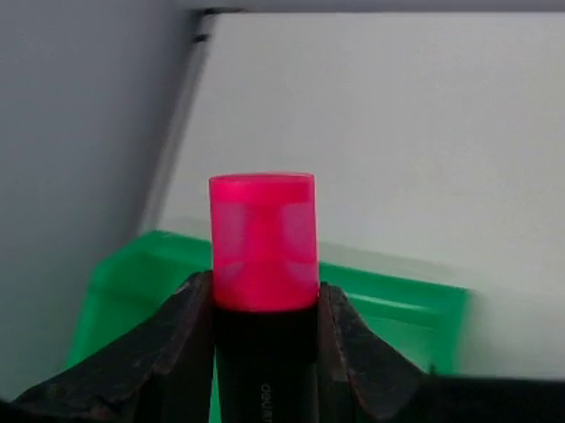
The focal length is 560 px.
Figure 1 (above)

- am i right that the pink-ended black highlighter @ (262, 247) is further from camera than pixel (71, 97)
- no
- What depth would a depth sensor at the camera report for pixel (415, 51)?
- 0.432 metres
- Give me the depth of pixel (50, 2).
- 0.402 metres
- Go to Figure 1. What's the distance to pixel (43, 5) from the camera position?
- 0.397 metres
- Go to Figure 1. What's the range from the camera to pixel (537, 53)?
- 0.395 metres
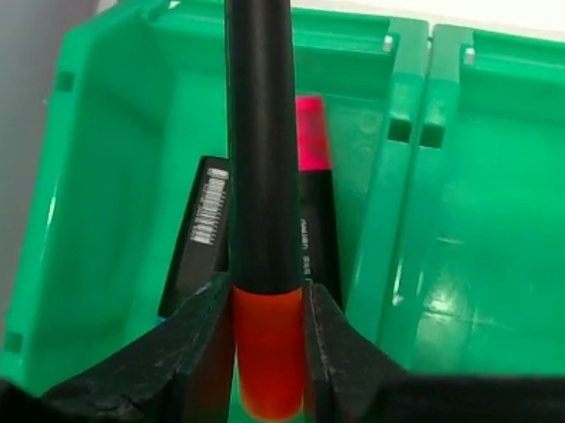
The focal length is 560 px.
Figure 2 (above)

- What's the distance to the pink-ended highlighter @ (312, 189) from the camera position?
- 0.228 metres
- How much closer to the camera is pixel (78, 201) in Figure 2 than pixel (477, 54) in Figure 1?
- 0.214 metres
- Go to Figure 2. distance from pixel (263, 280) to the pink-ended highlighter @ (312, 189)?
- 0.111 metres
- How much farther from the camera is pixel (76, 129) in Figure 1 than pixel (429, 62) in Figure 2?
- 0.251 metres
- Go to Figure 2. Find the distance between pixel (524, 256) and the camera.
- 0.233 metres
